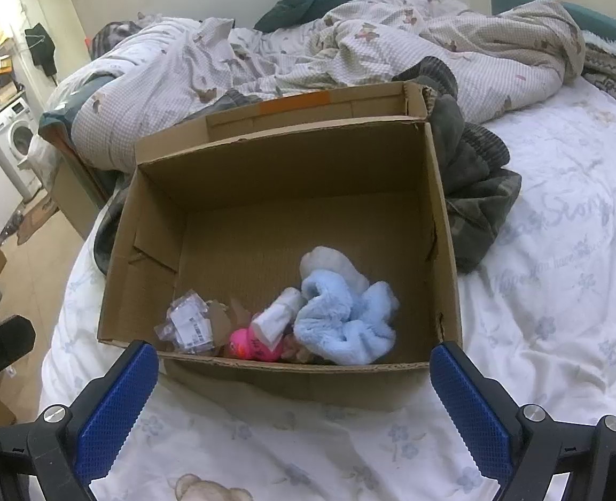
I need the actual distance from the spot at (264, 153) to the spot at (129, 159), not the on-screen one. Measure in metres. Digits only.
0.368
How far does the spot at (310, 215) lie from the point of view of this shot? Measure in metres. Digits only.
0.349
For this image, is the camera closer to the spot at (177, 377) or not, when compared with the spot at (396, 428)? Yes or no?
No.
Farther one, the spot at (92, 300) or the spot at (264, 153)?
spot at (92, 300)
